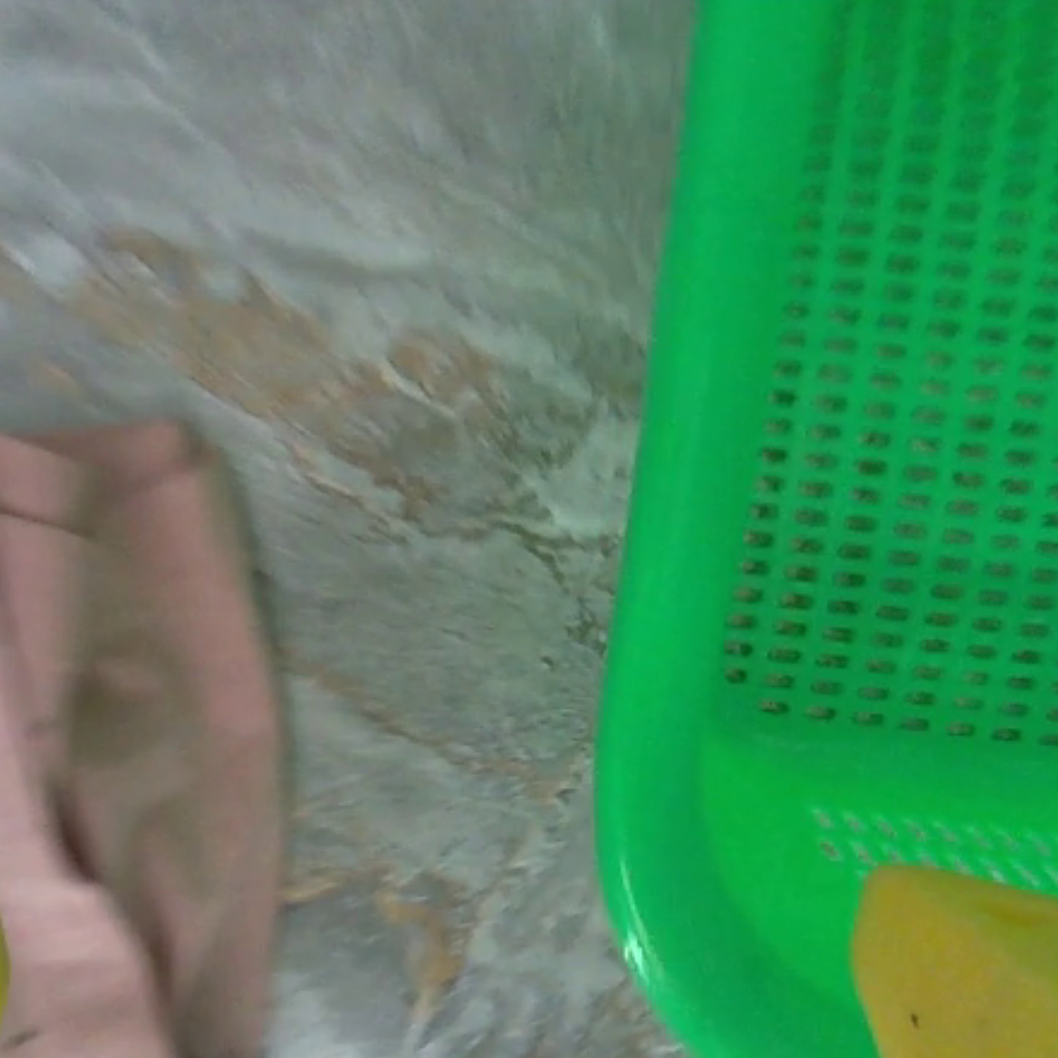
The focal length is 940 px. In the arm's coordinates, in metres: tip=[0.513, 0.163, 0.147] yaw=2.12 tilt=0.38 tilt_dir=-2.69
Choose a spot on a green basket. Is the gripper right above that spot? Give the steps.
Green basket: at (900, 648)
Spot straight below the gripper: (404, 677)
Error right in the picture ≈ 0.119 m
Error up in the picture ≈ 0.005 m
Picture right, in the arm's axes = (cos(yaw), sin(yaw)) = (cos(2.12), sin(2.12)) = (-0.522, 0.853)
Picture up, in the arm's axes = (-sin(yaw), cos(yaw)) = (-0.853, -0.522)
Move = error right × picture right + error up × picture up = 0.119 × (-0.522, 0.853) + 0.005 × (-0.853, -0.522) = (-0.066, 0.099) m
Goal = tip + move = (0.513, 0.163) + (-0.066, 0.099) = (0.447, 0.262) m
Length of the move = √((-0.066)² + 0.099²) = 0.119 m
Lined up (within 0.02 m)? 0.119 ≥ 0.02, so no
